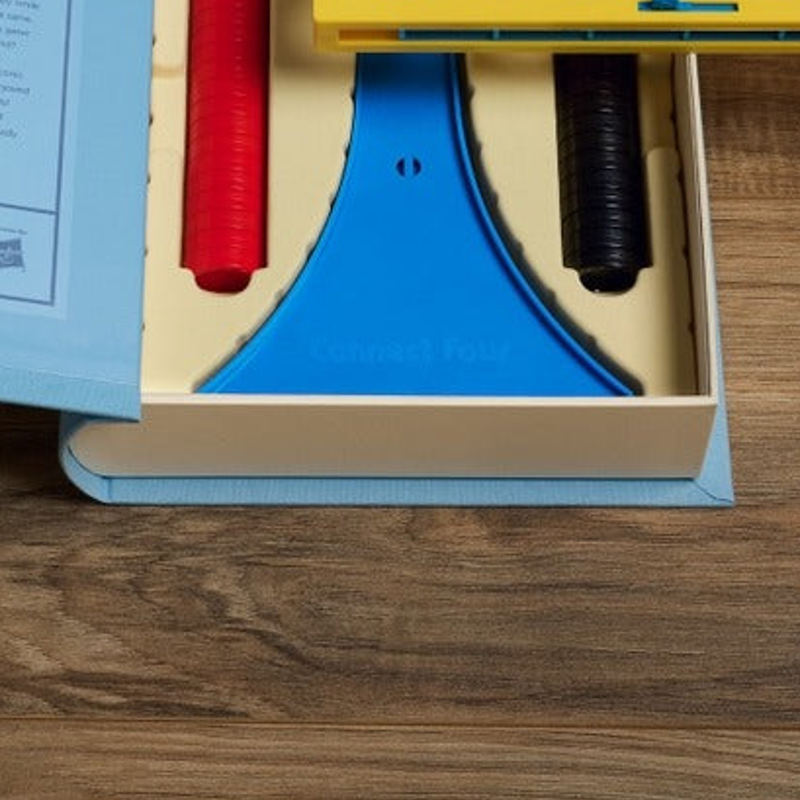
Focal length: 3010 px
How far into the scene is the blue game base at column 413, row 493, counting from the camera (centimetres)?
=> 105.9 centimetres
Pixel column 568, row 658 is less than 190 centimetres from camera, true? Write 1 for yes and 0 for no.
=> 1
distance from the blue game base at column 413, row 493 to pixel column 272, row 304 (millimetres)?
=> 84 millimetres
